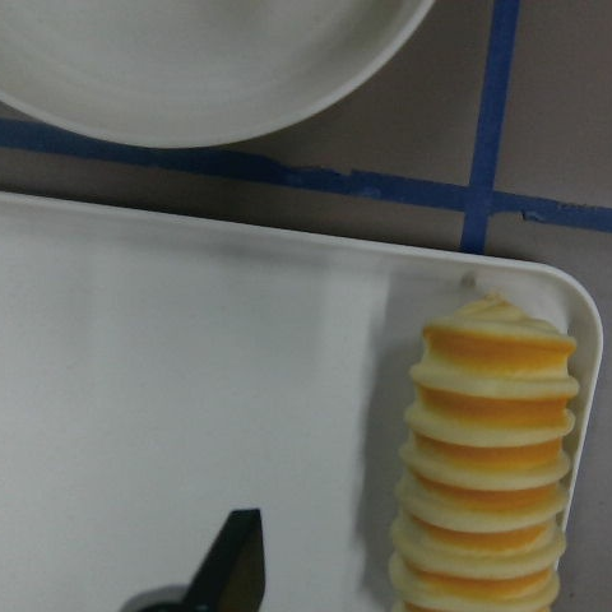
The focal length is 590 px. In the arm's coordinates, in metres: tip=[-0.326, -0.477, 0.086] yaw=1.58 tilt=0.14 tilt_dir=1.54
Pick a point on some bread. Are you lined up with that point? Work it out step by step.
Bread: pixel (488, 473)
Spot straight below the gripper: (404, 443)
Gap right in the picture ≈ 0.027 m
Gap up in the picture ≈ -0.006 m
Picture right, in the arm's axes = (cos(yaw), sin(yaw)) = (cos(1.58), sin(1.58)) = (-0.009, 1.000)
Picture up, in the arm's axes = (-sin(yaw), cos(yaw)) = (-1.000, -0.009)
Move = gap right * picture right + gap up * picture up = 0.027 * (-0.009, 1.000) + (-0.006) * (-1.000, -0.009) = (0.006, 0.027) m
New position = tip + move = (-0.326, -0.477) + (0.006, 0.027) = (-0.320, -0.450) m
Length of the move = sqrt(0.006^2 + 0.027^2) = 0.028 m
Lined up (within 0.02 m)? 0.028 >= 0.02, so no
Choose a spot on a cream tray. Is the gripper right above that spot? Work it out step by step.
Cream tray: pixel (177, 384)
Spot straight below the gripper: (404, 443)
Gap right in the picture ≈ -0.084 m
Gap up in the picture ≈ 0.022 m
Picture right, in the arm's axes = (cos(yaw), sin(yaw)) = (cos(1.58), sin(1.58)) = (-0.009, 1.000)
Picture up, in the arm's axes = (-sin(yaw), cos(yaw)) = (-1.000, -0.009)
Move = gap right * picture right + gap up * picture up = -0.084 * (-0.009, 1.000) + 0.022 * (-1.000, -0.009) = (-0.021, -0.084) m
New position = tip + move = (-0.326, -0.477) + (-0.021, -0.084) = (-0.347, -0.561) m
Length of the move = sqrt((-0.021)^2 + (-0.084)^2) = 0.087 m
Lined up (within 0.02 m)? 0.087 >= 0.02, so no
